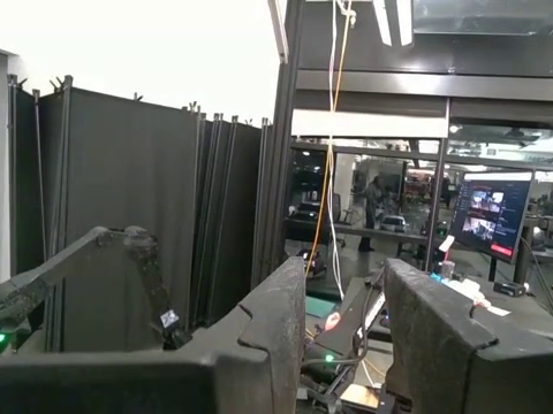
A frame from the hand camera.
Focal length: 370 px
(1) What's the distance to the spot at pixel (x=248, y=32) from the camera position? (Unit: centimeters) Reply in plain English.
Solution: 324 centimeters, roughly.
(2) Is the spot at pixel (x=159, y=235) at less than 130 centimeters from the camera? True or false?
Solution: False.
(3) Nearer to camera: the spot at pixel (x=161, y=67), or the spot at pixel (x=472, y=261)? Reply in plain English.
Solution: The spot at pixel (x=161, y=67).
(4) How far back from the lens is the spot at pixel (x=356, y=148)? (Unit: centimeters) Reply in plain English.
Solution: Roughly 354 centimeters from the viewpoint.
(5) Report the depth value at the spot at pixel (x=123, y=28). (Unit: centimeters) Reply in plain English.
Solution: The camera is 251 centimeters from the spot at pixel (x=123, y=28).
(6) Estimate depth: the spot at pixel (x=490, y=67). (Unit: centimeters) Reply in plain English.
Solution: Roughly 308 centimeters from the viewpoint.
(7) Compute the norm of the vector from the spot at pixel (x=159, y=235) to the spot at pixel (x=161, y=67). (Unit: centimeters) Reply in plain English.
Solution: About 116 centimeters apart.
